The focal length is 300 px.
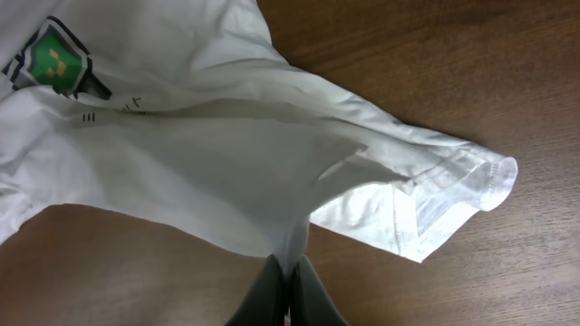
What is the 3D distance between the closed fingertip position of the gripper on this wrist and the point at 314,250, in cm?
21.3

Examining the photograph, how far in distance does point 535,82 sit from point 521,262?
0.513 feet

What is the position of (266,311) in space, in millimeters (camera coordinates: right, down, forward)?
(-4, 30, 59)

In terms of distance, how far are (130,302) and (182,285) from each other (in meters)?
0.079

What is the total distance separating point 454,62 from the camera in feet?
0.817

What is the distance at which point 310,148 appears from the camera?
264 millimetres

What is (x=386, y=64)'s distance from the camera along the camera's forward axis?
260 millimetres

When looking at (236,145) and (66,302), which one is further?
(66,302)

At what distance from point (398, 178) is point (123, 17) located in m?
0.309

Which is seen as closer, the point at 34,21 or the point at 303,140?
the point at 303,140

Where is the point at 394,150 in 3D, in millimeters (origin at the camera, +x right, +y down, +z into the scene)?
(92, -10, 252)

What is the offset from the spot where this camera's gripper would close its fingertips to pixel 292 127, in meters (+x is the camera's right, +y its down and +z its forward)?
(0.005, -0.066, 0.173)

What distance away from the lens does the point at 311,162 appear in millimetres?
262

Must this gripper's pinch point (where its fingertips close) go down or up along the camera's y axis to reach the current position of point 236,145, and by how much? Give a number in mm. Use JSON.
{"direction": "up", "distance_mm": 50}

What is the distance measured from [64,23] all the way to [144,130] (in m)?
0.159

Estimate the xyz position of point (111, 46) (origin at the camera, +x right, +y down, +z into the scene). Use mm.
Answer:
(-185, -121, 305)

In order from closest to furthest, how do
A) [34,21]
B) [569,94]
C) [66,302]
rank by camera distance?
[569,94] → [34,21] → [66,302]

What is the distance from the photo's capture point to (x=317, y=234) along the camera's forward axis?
0.970 feet

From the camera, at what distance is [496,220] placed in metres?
0.260

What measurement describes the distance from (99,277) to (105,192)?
0.132m

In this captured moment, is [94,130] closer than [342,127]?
No

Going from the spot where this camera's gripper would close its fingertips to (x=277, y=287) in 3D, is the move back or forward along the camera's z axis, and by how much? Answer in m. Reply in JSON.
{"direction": "back", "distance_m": 0.024}

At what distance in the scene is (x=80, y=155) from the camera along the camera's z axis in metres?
0.301

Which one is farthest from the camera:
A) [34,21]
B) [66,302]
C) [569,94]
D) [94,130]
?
[66,302]

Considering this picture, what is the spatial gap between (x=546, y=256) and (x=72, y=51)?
0.509m

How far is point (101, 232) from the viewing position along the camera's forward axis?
35.0cm

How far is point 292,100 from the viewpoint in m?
0.269
